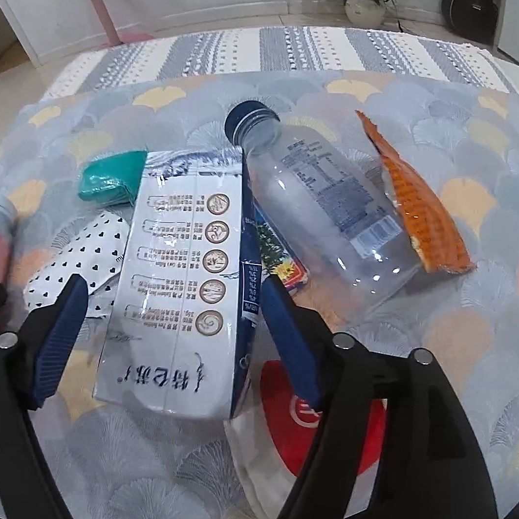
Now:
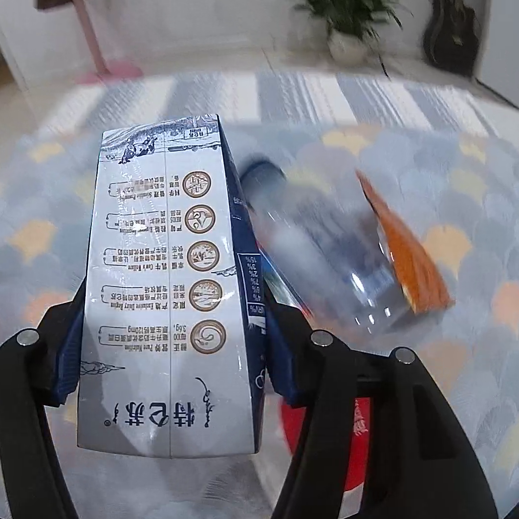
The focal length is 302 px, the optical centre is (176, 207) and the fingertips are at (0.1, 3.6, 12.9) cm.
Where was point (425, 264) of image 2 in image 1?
[441, 219]
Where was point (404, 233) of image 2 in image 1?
[416, 182]
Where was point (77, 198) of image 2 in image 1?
[70, 156]
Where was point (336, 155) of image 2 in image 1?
[341, 102]
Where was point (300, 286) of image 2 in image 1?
[294, 239]
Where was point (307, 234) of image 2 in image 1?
[303, 181]
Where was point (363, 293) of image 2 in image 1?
[366, 248]
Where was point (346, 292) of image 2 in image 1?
[346, 246]
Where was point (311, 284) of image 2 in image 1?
[306, 237]
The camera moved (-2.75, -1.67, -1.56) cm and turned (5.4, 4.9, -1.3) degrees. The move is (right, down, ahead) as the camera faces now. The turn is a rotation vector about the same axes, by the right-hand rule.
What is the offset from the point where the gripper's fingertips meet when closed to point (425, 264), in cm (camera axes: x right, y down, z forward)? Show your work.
In image 1: (441, 219)
Lens distortion: too large to triangulate
Estimated depth ≈ 14.5 cm
Right of the camera ≈ 16.4 cm
Down from the camera ≈ 3.8 cm
From the fingertips = (right, down, depth) - fingertips = (16.4, 3.8, 14.5) - (0.1, 3.6, 12.9) = (16.3, 0.2, 1.6) cm
Between the fingers? no
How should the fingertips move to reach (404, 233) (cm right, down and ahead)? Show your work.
In image 1: (416, 182)
Lens distortion: too large to triangulate
Estimated depth ≈ 16.0 cm
Right of the camera ≈ 15.4 cm
Down from the camera ≈ 1.8 cm
From the fingertips = (right, down, depth) - fingertips = (15.4, 1.8, 16.0) - (0.1, 3.6, 12.9) = (15.3, -1.8, 3.1) cm
Between the fingers? no
